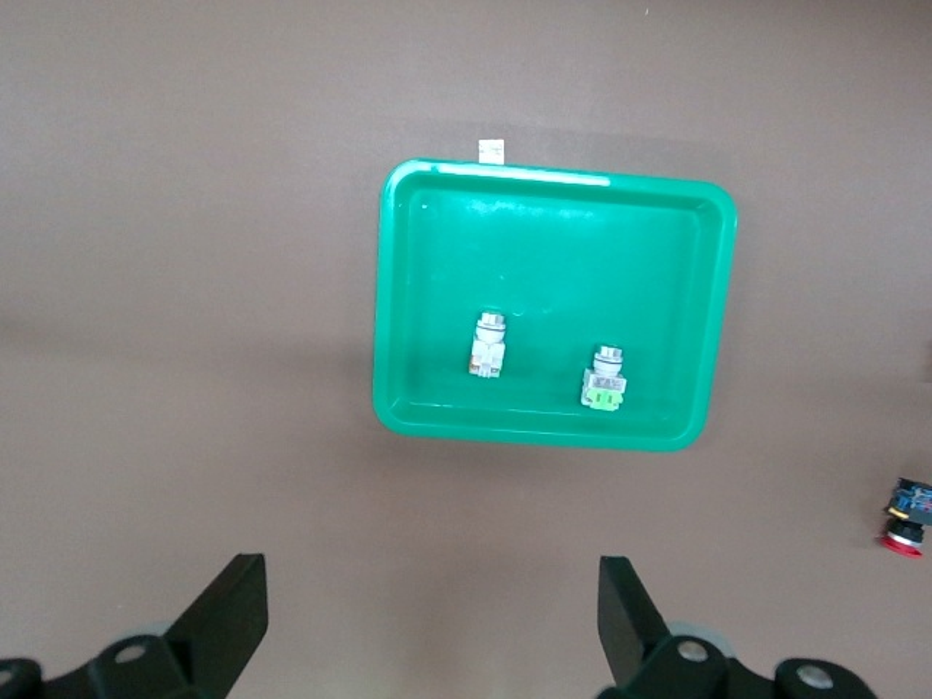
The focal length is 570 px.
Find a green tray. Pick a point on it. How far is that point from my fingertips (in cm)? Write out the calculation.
Where the fingertips would meet: pixel (435, 569), depth ≈ 16.4 cm
Green tray: pixel (590, 261), depth ≈ 55.8 cm
Forward = object depth - fingertip depth = 55.8 - 16.4 = 39.4 cm
Right of the fingertips ≈ 12.9 cm
Down from the fingertips ≈ -15.6 cm
Straight-line distance = √(forward² + right² + down²) = √(39.4² + 12.9² + (-15.6)²) = 44.3 cm
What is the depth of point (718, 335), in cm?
54.6
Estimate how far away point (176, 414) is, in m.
0.58
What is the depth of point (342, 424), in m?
0.59
